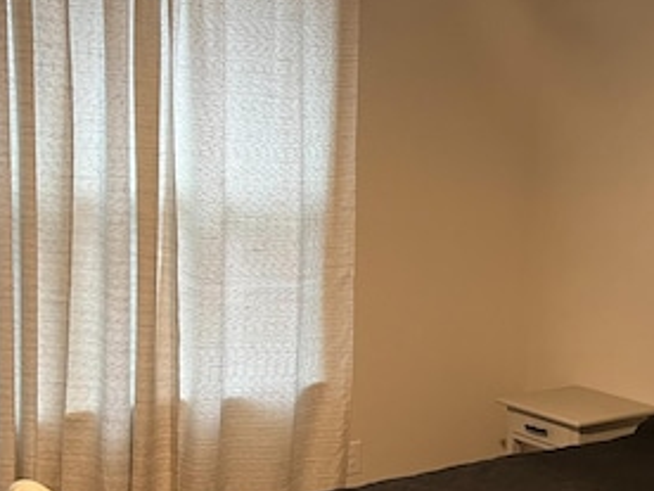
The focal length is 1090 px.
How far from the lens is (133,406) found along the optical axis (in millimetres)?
3310

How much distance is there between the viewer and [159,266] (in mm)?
3307

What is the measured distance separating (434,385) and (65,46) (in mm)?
1762

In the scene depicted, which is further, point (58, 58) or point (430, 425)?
point (430, 425)

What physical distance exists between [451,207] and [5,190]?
159cm

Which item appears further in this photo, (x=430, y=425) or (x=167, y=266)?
(x=430, y=425)

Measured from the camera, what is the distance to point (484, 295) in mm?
4069

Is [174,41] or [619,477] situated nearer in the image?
[619,477]

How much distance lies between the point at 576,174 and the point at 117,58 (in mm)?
1704

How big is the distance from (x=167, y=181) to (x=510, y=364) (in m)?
1.60

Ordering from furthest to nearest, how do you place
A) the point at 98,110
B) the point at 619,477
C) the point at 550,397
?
the point at 550,397
the point at 98,110
the point at 619,477

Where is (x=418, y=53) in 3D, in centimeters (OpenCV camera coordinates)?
(32, -66, 383)

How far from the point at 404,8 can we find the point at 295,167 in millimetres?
719

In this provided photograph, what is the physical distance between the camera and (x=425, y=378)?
3.95 metres

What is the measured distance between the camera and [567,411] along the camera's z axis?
357cm

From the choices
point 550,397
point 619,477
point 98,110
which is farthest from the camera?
point 550,397

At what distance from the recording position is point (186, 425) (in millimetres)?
3428

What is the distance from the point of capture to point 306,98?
3.54m

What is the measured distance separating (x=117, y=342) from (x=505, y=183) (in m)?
1.61

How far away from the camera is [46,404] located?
3183mm

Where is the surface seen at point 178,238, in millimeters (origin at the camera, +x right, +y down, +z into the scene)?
(-443, -18, 3360)

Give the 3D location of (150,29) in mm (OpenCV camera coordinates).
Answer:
(-500, -615, 3242)

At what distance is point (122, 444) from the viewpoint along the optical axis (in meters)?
3.30
